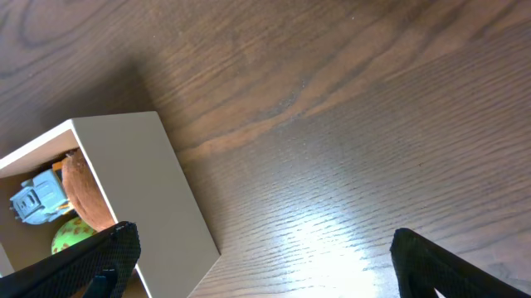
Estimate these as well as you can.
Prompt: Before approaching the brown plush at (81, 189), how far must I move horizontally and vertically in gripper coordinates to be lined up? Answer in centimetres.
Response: You'd move 16.1 cm left and 6.1 cm down.

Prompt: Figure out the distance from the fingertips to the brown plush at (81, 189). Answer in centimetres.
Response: It's 21.3 cm.

